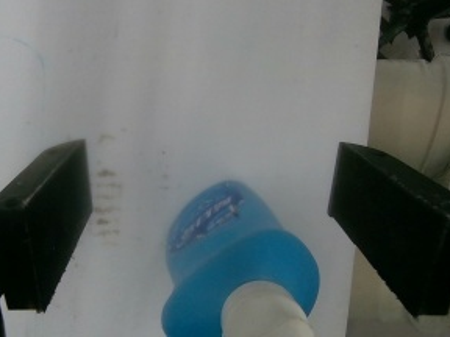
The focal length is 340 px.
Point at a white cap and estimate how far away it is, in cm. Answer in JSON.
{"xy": [263, 312], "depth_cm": 12.4}
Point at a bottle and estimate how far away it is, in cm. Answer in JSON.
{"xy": [241, 266], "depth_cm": 15.2}
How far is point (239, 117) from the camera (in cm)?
31.0
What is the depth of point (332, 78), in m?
0.308
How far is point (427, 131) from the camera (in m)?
0.425
